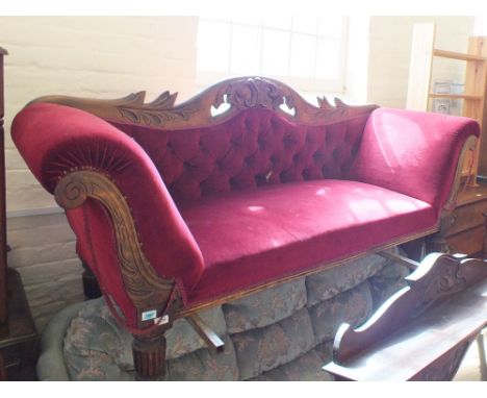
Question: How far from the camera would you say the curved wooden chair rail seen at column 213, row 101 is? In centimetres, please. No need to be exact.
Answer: The camera is 352 cm from the curved wooden chair rail seen at column 213, row 101.

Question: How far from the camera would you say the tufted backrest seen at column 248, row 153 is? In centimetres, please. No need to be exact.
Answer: The camera is 372 cm from the tufted backrest seen at column 248, row 153.

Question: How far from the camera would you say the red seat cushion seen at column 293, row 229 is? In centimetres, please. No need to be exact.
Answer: The camera is 311 cm from the red seat cushion seen at column 293, row 229.

